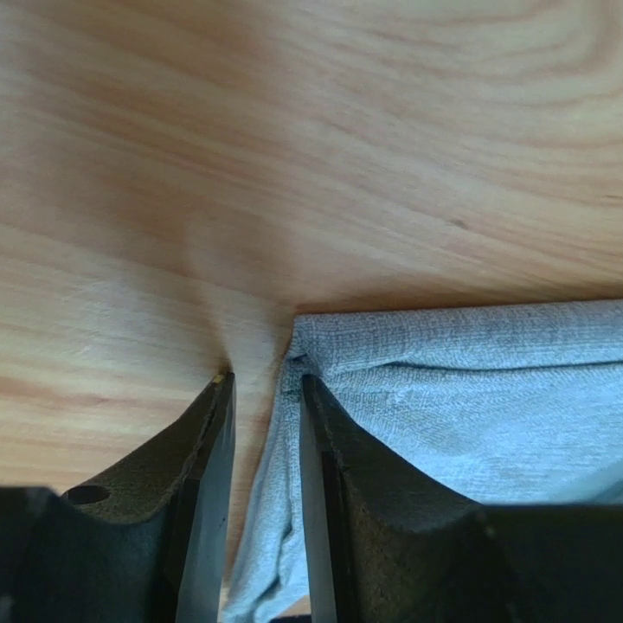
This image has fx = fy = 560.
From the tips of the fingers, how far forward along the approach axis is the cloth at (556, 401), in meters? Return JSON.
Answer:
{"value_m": 0.020}
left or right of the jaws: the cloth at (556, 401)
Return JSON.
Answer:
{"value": "right"}
